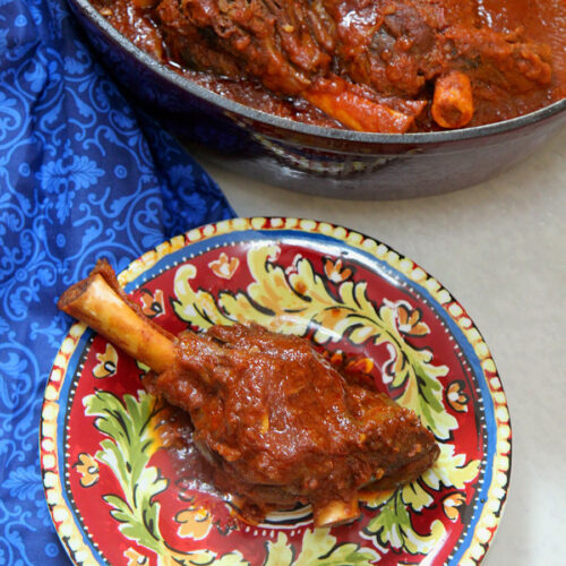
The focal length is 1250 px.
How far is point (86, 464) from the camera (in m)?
0.59
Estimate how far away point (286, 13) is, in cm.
62.8
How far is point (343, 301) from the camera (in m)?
0.65
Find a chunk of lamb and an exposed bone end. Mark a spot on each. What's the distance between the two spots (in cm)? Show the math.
Chunk of lamb: pixel (266, 409), depth ≈ 57.5 cm
Exposed bone end: pixel (118, 320), depth ≈ 60.0 cm
Gap across the image ≈ 8.2 cm
Depth gap = 60.0 - 57.5 = 2.5 cm
Straight-line distance = √(gap across the image² + depth gap²) = √(8.2² + 2.5²) = 8.6 cm
